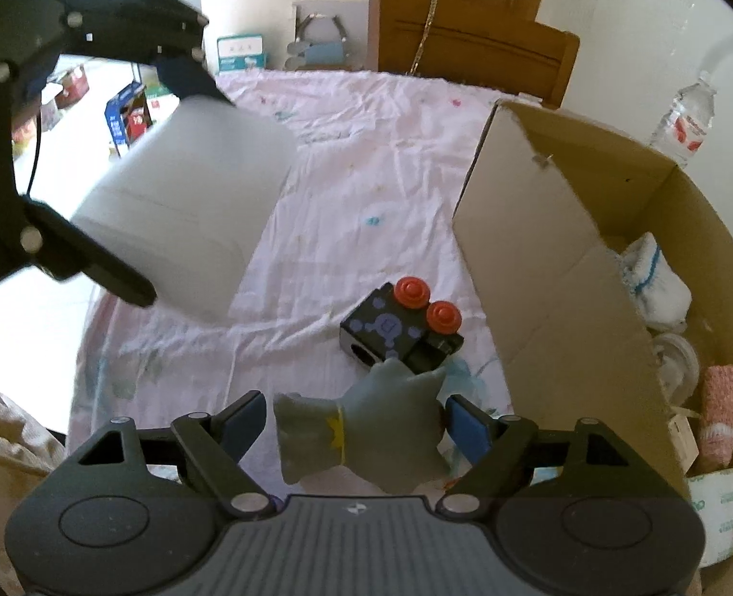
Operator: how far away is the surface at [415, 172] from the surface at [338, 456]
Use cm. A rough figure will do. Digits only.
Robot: 24
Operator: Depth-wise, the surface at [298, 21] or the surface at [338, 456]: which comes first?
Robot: surface at [338, 456]
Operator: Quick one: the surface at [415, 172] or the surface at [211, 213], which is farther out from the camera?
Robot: surface at [415, 172]
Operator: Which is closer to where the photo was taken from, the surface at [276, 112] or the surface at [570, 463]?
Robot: surface at [570, 463]
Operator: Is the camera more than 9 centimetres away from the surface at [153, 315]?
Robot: yes
